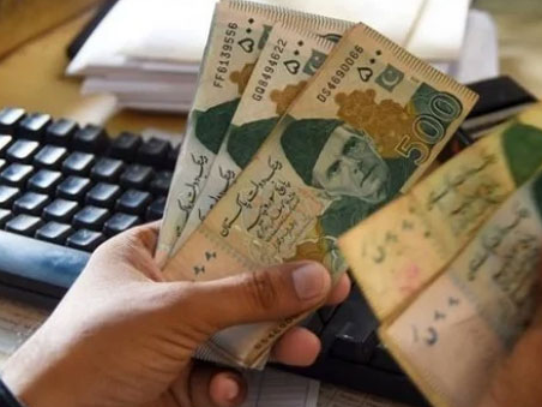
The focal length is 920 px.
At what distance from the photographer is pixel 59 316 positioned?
22.8 inches

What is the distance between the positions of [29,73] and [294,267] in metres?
0.55

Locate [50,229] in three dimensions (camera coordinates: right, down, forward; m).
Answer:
(-0.16, 0.02, 0.69)

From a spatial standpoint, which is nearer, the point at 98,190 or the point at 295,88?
the point at 295,88

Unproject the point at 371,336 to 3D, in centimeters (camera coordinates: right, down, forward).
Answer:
(6, 8, 57)

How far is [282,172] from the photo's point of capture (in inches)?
22.9

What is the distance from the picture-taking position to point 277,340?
1.88 feet

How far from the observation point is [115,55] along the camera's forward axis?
0.92m

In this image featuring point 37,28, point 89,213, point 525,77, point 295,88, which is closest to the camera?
point 295,88

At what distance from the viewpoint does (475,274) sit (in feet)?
1.59

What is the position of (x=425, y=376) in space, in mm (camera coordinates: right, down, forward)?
(82, 92, 488)

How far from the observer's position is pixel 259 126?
0.59 meters

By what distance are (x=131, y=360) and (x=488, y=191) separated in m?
0.23

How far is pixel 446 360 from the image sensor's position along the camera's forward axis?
0.49m

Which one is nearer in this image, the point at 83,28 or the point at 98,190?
the point at 98,190

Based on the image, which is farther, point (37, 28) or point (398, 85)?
point (37, 28)

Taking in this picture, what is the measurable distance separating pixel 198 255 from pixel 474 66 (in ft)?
1.35

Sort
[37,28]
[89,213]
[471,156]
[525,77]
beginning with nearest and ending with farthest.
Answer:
[471,156] < [89,213] < [525,77] < [37,28]

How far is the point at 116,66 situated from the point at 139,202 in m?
0.24

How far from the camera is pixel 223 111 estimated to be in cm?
61

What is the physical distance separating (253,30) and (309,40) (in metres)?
0.04

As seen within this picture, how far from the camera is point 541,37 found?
97 centimetres

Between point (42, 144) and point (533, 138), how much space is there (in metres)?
0.47
